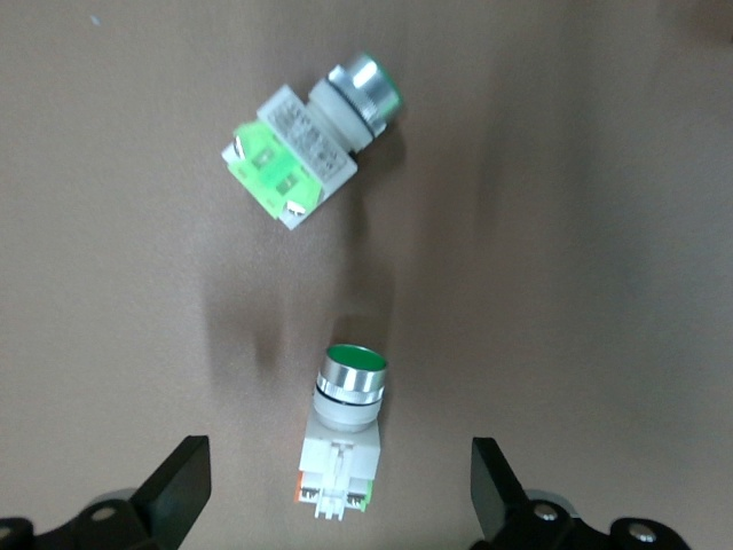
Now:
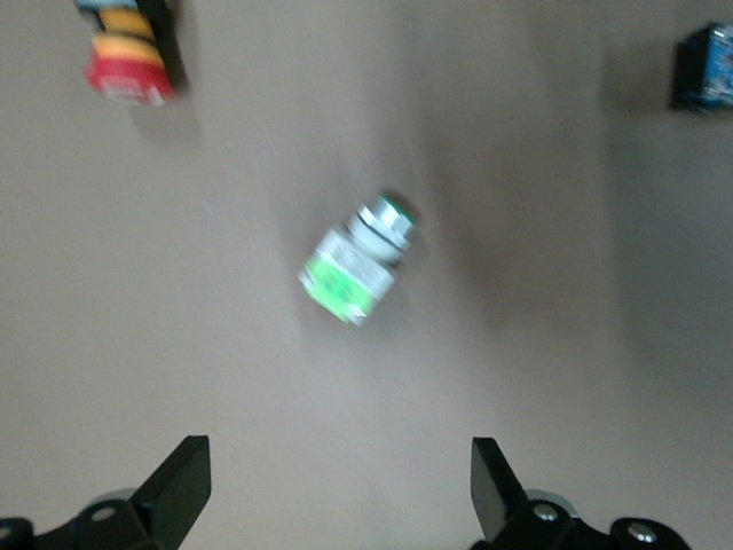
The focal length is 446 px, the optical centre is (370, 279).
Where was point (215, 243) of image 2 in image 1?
[97, 73]
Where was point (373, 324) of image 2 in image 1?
[312, 239]
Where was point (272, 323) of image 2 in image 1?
[166, 212]
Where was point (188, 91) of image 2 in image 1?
out of view
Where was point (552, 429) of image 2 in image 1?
[509, 408]
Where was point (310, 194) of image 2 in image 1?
[256, 30]
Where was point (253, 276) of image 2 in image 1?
[149, 137]
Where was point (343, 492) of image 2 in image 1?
[230, 458]
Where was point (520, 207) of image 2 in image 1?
[535, 117]
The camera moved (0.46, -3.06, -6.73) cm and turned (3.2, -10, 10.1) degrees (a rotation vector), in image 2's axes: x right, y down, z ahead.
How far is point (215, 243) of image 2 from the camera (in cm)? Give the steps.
Same point in image 1: (97, 73)
Lens distortion: small
With the camera's turn undone = (97, 73) rotated by (-3.2, 10, -10.1) degrees = (173, 158)
Parallax in y = 158 - 243 = -85 px
Pixels from centre = 158 - 279 = -121 px
Depth = (focal length * move down - pixels from centre * move ahead) / parallax = (446 * (-3.06) - (-121) * (-6.73)) / (-85) = (-1364.76 - 814.33) / (-85) = -2179.09 / (-85) = 25.6 cm
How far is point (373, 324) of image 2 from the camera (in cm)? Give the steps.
Same point in image 1: (312, 239)
Lens distortion: small
With the camera's turn undone = (312, 239) rotated by (-3.2, 10, -10.1) degrees = (386, 268)
Parallax in y = 268 - 324 = -56 px
Pixels from centre = 268 - 279 = -11 px
Depth = (focal length * move down - pixels from centre * move ahead) / parallax = (446 * (-3.06) - (-11) * (-6.73)) / (-56) = (-1364.76 - 74.03) / (-56) = -1438.79 / (-56) = 25.7 cm
